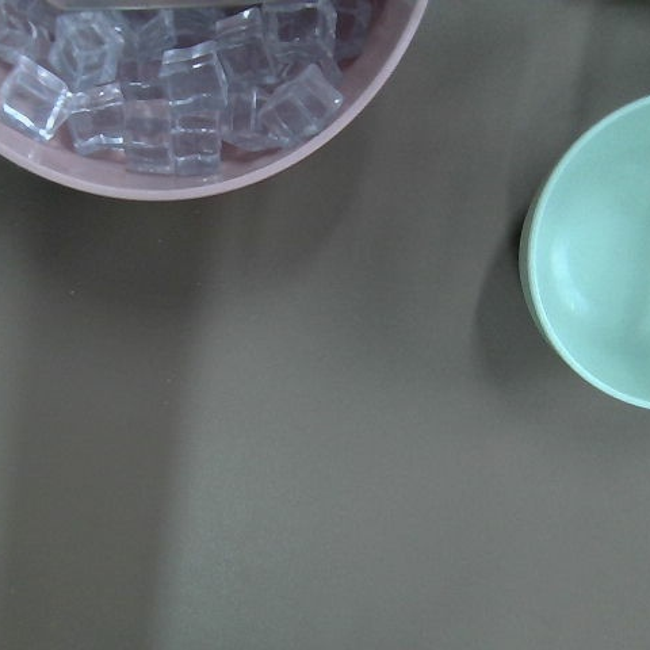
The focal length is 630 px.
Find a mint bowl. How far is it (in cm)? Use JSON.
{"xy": [631, 257], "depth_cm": 31.0}
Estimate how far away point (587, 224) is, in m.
0.308
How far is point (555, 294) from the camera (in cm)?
30.5
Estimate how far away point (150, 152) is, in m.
0.266
